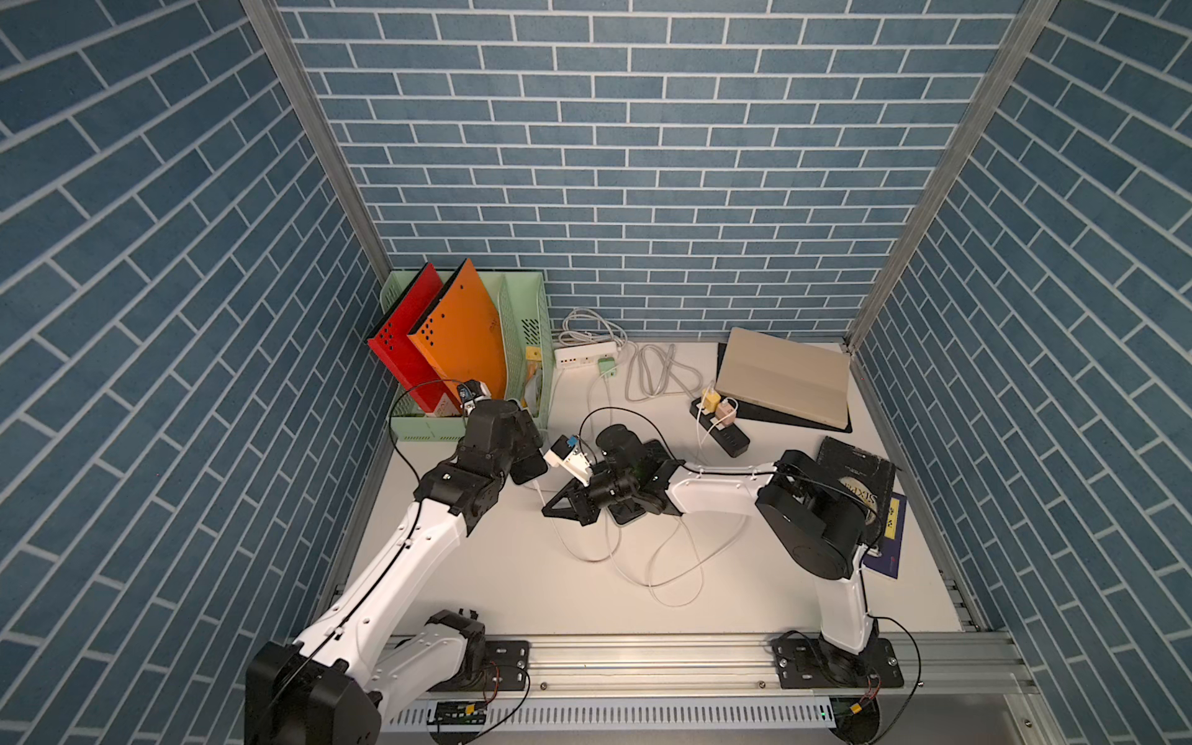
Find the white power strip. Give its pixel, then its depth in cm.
(581, 356), 114.9 cm
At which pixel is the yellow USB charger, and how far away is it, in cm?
(710, 399), 102.5 cm
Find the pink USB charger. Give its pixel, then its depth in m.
(726, 411), 1.000 m
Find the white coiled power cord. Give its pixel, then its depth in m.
(649, 368), 1.179 m
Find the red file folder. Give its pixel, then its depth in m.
(391, 343), 0.843 m
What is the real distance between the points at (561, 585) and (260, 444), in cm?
54.1
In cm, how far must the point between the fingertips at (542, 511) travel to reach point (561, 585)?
14.0
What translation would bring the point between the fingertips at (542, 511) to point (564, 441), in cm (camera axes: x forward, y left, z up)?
-3.3, -4.3, 13.1
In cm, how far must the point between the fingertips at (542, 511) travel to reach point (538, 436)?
16.3
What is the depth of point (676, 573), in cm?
84.8
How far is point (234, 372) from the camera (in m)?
0.67
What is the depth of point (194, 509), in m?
0.60
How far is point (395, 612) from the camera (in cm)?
45.4
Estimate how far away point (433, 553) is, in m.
0.50
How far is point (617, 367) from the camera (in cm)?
115.9
